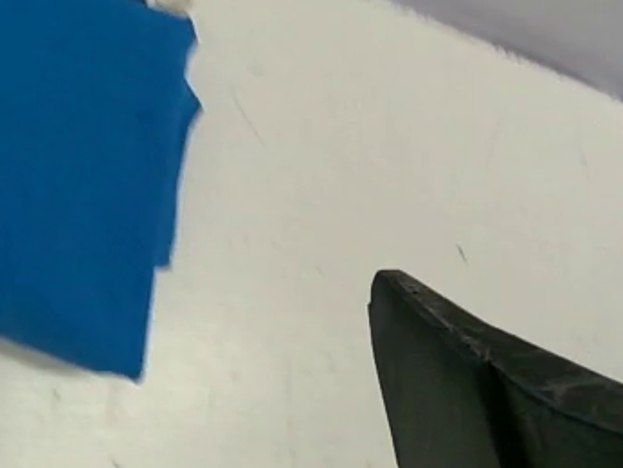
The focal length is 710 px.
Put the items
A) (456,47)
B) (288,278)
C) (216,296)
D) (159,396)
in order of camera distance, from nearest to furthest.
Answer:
(159,396) → (216,296) → (288,278) → (456,47)

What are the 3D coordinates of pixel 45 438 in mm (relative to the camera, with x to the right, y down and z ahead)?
(-129, 100, 332)

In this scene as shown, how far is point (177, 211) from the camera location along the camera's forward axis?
1.166 ft

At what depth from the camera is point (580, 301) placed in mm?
590

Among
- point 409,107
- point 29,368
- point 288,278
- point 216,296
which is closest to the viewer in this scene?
point 29,368

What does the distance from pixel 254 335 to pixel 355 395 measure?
8.0 centimetres

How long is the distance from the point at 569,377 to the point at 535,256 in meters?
0.492

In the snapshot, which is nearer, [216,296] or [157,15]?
[157,15]

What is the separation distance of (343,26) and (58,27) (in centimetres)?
23.0

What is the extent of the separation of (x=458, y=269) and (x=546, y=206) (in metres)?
0.116

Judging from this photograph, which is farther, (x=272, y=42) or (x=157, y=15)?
(x=272, y=42)

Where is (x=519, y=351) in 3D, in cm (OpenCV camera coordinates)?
(2.8, 1.6, 10.3)

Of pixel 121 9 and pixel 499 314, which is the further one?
pixel 499 314

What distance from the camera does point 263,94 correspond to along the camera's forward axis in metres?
0.443

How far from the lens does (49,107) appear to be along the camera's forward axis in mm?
306

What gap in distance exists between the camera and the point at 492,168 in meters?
0.556

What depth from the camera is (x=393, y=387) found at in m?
0.136

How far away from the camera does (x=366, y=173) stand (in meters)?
0.481

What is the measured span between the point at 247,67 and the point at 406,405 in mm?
342

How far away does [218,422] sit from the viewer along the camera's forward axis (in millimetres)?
389

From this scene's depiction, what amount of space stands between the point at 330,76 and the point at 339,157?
56mm

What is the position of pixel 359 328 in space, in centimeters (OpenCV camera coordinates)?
(2.8, 5.9, 45.7)

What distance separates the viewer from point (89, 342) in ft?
1.006
